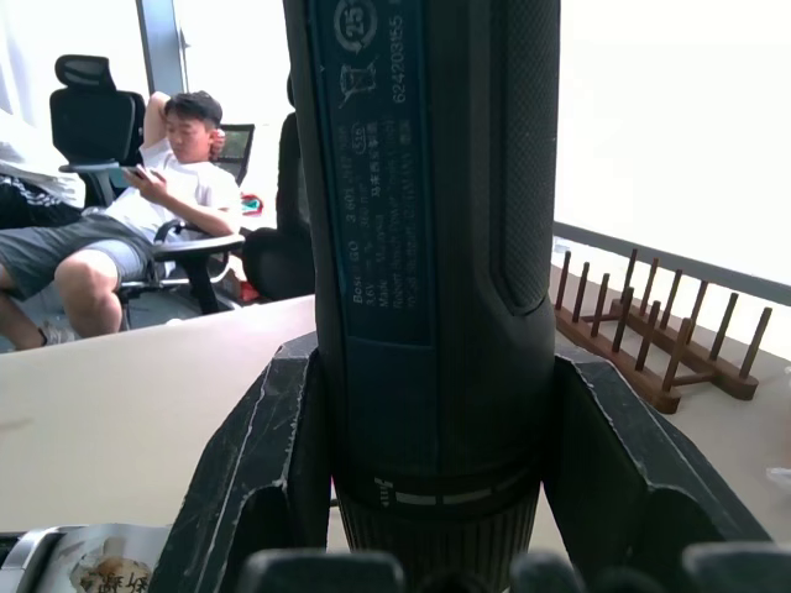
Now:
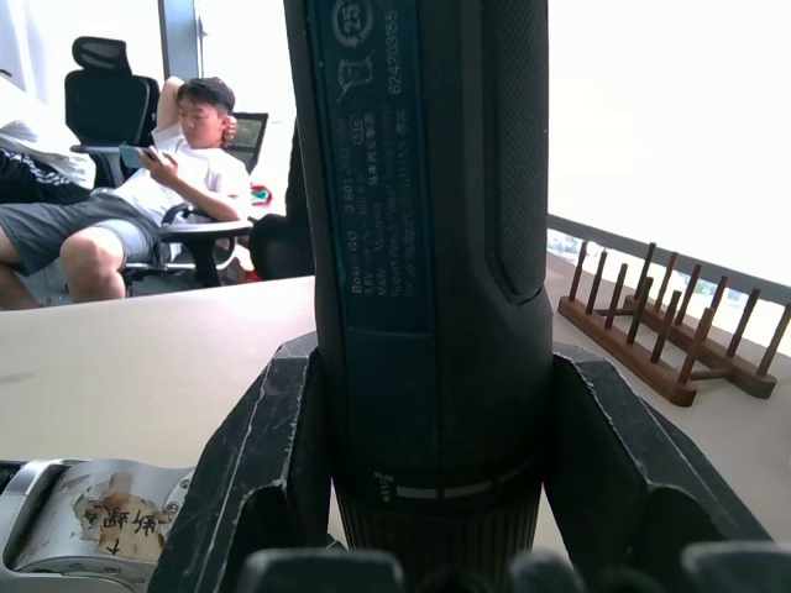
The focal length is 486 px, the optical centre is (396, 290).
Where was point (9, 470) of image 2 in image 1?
[7, 543]
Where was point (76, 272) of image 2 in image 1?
[71, 295]
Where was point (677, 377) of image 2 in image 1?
[661, 384]
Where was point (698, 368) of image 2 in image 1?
[682, 373]
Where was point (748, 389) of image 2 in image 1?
[731, 391]
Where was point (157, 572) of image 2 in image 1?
on the gripper
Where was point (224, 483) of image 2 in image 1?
on the gripper
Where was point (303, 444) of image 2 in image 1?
on the gripper
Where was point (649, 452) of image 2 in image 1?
on the gripper
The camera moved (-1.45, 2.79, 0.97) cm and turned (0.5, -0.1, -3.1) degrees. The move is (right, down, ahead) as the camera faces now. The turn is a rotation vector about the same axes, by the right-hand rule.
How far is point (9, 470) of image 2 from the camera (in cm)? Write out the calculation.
Same point in image 1: (7, 543)
Lens distortion: small
Without the rotation = (7, 543) rotated by (-0.5, 0.1, 3.1) degrees = (-7, 527)
Disparity in y = 527 − 470 = 57 px
Pixels from centre = 527 − 290 = 237 px
Depth = (focal length × move down − pixels from centre × move ahead) ÷ disparity = (486 × 2.79 − 237 × 0.97) ÷ 57 = (1355.94 − 229.89) ÷ 57 = 1126.05 ÷ 57 = 19.8 cm
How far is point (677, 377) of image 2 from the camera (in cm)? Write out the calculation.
Same point in image 1: (661, 384)
Lens distortion: small
Without the rotation = (661, 384) rotated by (-0.5, 0.1, 3.1) degrees = (657, 403)
Disparity in y = 403 − 377 = 26 px
Pixels from centre = 403 − 290 = 113 px
Depth = (focal length × move down − pixels from centre × move ahead) ÷ disparity = (486 × 2.79 − 113 × 0.97) ÷ 26 = (1355.94 − 109.61) ÷ 26 = 1246.33 ÷ 26 = 47.9 cm
